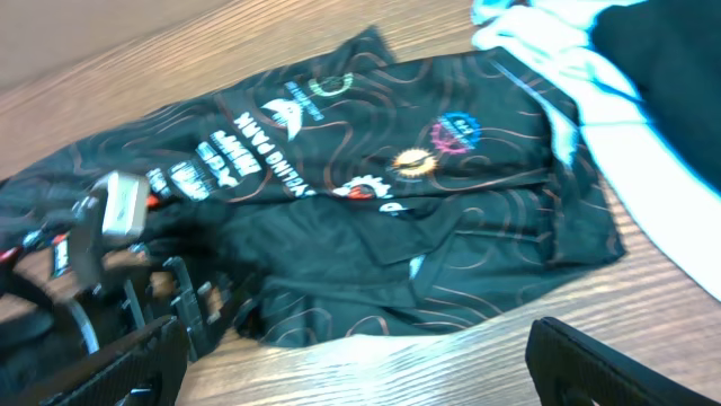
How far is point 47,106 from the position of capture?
18.81 inches

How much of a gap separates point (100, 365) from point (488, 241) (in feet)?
0.944

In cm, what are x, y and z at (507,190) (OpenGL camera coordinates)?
(13.0, 1.0, -31.5)

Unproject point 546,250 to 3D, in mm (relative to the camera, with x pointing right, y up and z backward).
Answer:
(154, -40, -295)

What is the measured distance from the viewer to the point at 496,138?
332 mm

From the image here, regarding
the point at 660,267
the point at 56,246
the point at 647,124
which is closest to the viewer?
the point at 660,267

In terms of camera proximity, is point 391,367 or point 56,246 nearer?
point 391,367

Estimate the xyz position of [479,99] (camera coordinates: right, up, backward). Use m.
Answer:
(0.116, 0.097, -0.347)

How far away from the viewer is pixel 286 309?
325 millimetres

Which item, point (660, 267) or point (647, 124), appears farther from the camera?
point (647, 124)

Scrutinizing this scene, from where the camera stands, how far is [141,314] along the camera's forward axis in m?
0.226

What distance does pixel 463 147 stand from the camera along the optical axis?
0.337 meters

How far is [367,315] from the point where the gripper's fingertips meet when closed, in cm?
22.3

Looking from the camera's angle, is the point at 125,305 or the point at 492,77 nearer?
the point at 125,305

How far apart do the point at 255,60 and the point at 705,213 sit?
449 millimetres

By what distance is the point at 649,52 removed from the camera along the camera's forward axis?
0.944 ft

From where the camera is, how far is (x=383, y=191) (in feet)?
1.110

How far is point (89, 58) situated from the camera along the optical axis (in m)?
0.489

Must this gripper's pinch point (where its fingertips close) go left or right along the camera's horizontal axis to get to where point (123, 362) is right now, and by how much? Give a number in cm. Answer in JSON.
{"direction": "left", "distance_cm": 4.5}

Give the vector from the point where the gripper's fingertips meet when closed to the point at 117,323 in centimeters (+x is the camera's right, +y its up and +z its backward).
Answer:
(-14.9, -4.1, -13.1)

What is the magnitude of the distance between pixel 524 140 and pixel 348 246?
18.3cm

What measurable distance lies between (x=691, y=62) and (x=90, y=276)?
1.465 ft

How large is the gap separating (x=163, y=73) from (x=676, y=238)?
0.548 meters

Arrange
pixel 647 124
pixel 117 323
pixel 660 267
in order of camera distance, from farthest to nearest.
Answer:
pixel 647 124 > pixel 660 267 > pixel 117 323

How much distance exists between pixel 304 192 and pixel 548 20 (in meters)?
0.279

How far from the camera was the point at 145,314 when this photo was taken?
0.228m

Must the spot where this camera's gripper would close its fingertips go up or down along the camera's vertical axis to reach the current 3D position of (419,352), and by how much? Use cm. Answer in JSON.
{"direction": "down", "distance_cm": 8.6}
